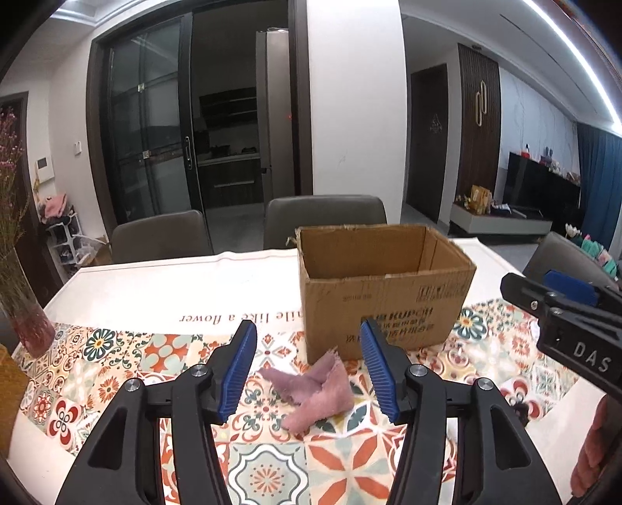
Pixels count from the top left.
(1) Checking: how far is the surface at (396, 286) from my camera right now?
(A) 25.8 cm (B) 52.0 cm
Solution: A
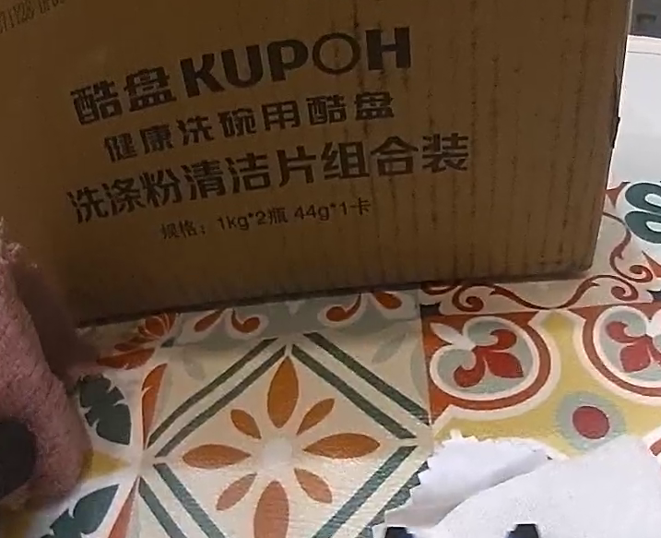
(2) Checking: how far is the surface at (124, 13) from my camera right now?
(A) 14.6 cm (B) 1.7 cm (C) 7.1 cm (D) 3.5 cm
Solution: A
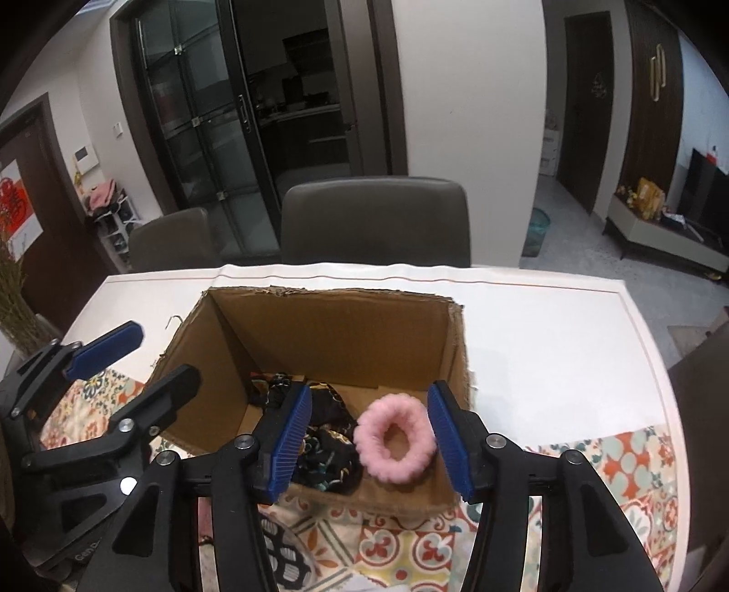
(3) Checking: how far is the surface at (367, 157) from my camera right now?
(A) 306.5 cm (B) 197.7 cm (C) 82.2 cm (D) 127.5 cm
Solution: D
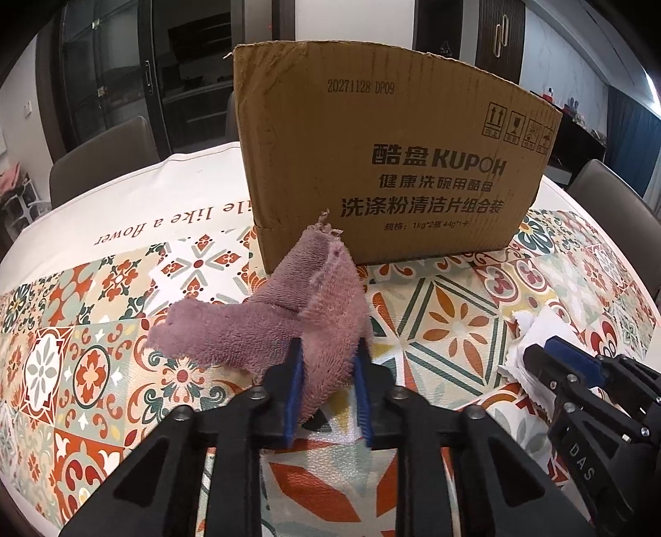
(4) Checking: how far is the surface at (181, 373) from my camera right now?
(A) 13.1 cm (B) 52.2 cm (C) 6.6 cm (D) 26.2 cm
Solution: A
